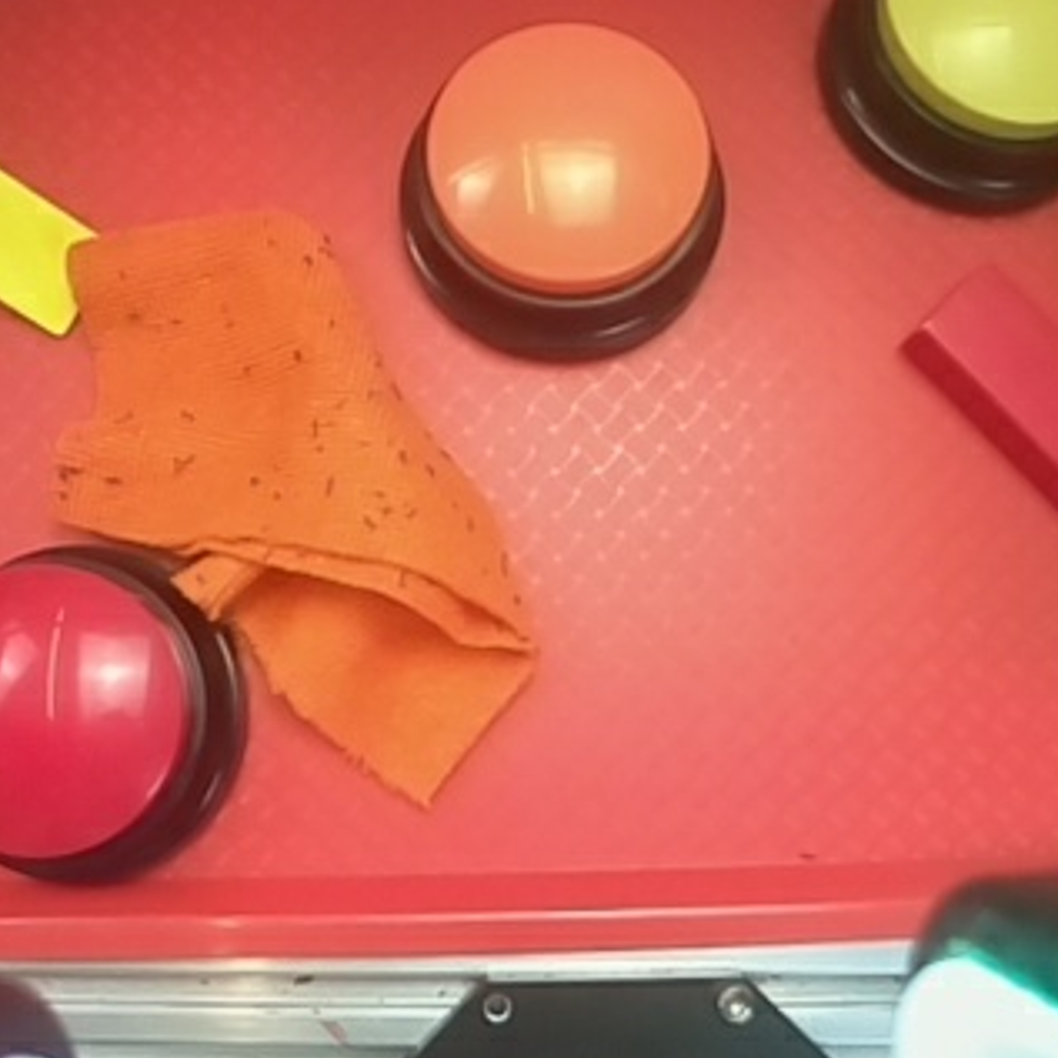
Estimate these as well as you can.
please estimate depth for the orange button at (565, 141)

27.4 cm

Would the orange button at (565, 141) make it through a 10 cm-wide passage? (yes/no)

yes

